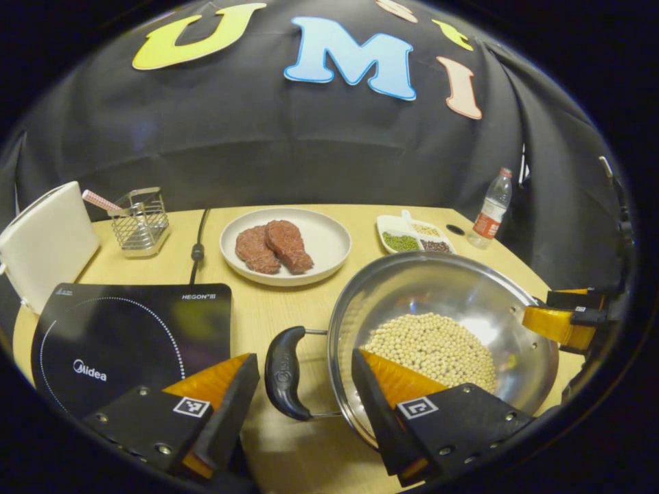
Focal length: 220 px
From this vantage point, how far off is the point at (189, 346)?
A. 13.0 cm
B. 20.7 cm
A. 13.0 cm
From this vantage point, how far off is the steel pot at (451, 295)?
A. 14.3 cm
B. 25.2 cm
B. 25.2 cm
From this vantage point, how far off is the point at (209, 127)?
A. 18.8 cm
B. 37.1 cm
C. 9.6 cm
B. 37.1 cm
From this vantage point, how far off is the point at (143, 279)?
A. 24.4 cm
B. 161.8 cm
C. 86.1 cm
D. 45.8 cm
A. 24.4 cm
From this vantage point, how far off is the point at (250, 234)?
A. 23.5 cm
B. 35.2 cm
B. 35.2 cm
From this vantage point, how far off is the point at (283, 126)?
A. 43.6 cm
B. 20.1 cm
A. 43.6 cm
